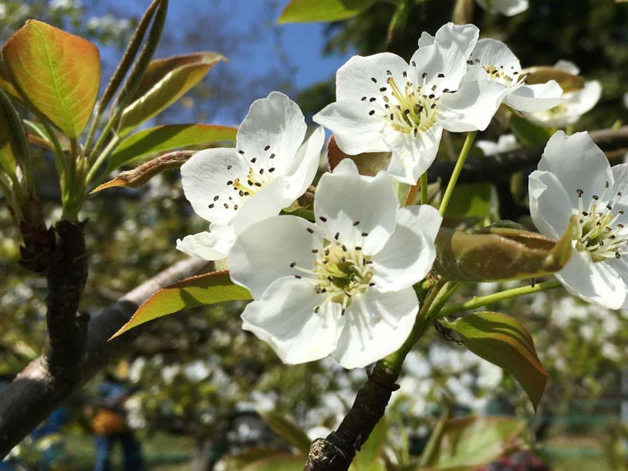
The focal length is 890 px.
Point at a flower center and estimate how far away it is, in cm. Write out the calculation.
Pixel: (405, 102)
Edges: (360, 98), (437, 108)
Size in pixels = √((437 − 360)² + (108 − 98)²) = 78 px
Physical size ≈ 1.5 cm
Depth = focal length × physical size / size in pixels = 890 × 1.5 / 78 = 17.1 cm
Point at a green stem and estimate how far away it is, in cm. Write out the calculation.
Pixel: (497, 298)
Edges: (438, 313), (559, 281)
Size in pixels = √((559 − 438)² + (313 − 281)²) = 125 px
Physical size ≈ 2.2 cm
Depth = focal length × physical size / size in pixels = 890 × 2.2 / 125 = 15.7 cm
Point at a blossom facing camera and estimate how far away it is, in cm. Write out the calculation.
Pixel: (336, 272)
Edges: (255, 335), (429, 205)
Size in pixels = √((429 − 255)² + (335 − 205)²) = 217 px
Physical size ≈ 3.6 cm
Depth = focal length × physical size / size in pixels = 890 × 3.6 / 217 = 14.8 cm
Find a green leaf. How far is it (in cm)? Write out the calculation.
Pixel: (186, 298)
Edges: (110, 337), (243, 287)
Size in pixels = √((243 − 110)² + (337 − 287)²) = 142 px
Physical size ≈ 2.4 cm
Depth = focal length × physical size / size in pixels = 890 × 2.4 / 142 = 15.0 cm
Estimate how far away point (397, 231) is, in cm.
14.8
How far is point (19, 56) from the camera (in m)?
0.183
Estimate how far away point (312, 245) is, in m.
0.154
